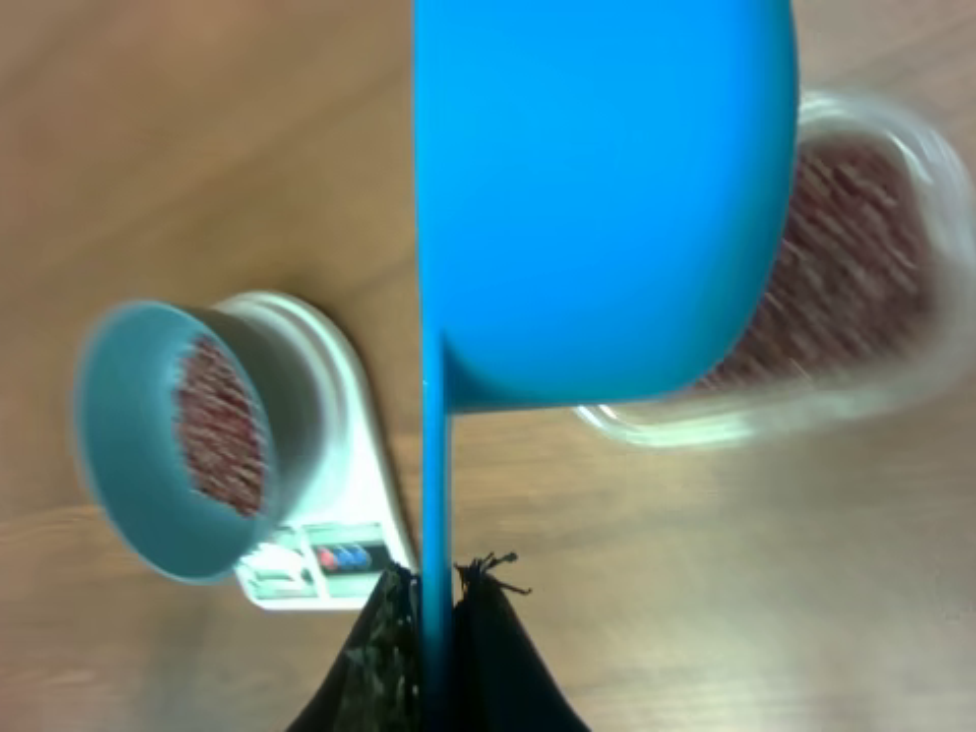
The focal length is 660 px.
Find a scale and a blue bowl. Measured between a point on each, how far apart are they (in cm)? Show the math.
Scale: at (312, 570), depth ≈ 45.8 cm
Blue bowl: at (186, 531), depth ≈ 42.5 cm
Gap in the image plane ≈ 8.2 cm
Depth gap = 45.8 - 42.5 = 3.3 cm
Distance = √(gap in the image plane² + depth gap²) = √(8.2² + 3.3²) = 8.8 cm
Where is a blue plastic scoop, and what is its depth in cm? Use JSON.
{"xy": [547, 125], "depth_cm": 8.7}
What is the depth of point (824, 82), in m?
0.291
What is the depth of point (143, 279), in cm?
52.1
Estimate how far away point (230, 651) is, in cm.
53.6
